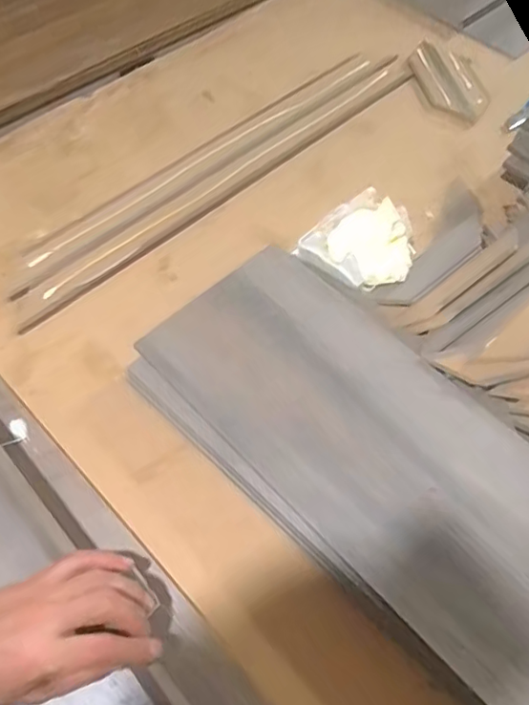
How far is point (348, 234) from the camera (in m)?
0.604
